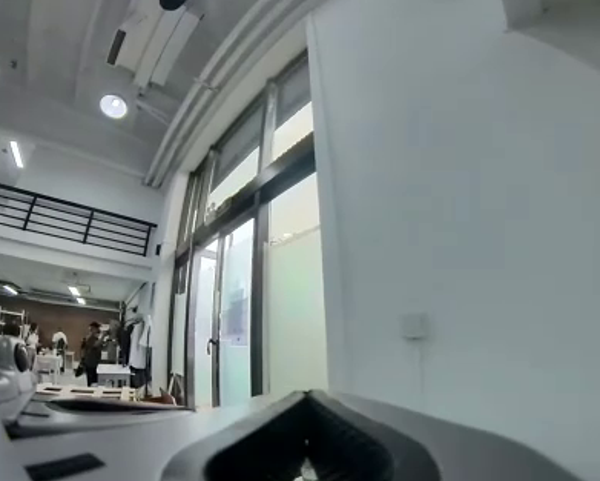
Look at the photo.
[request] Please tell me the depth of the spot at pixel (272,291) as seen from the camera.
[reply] 1.79 m.
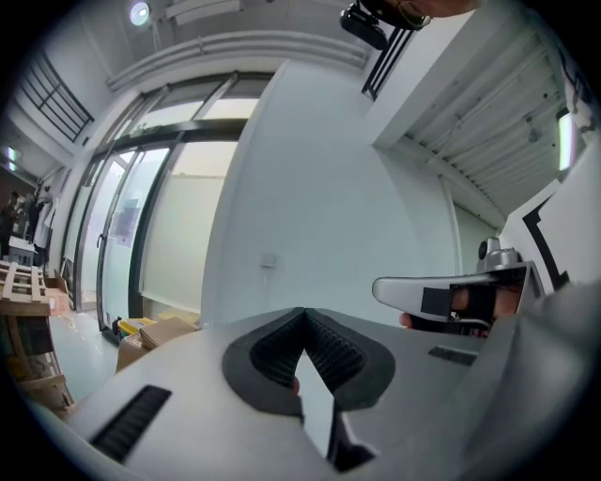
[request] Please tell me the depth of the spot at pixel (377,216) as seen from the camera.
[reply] 1.00 m.
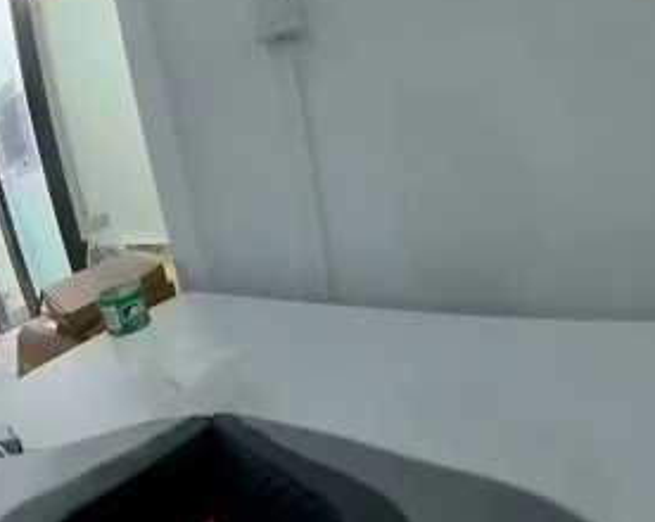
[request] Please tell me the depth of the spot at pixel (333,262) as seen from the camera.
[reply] 0.68 m.
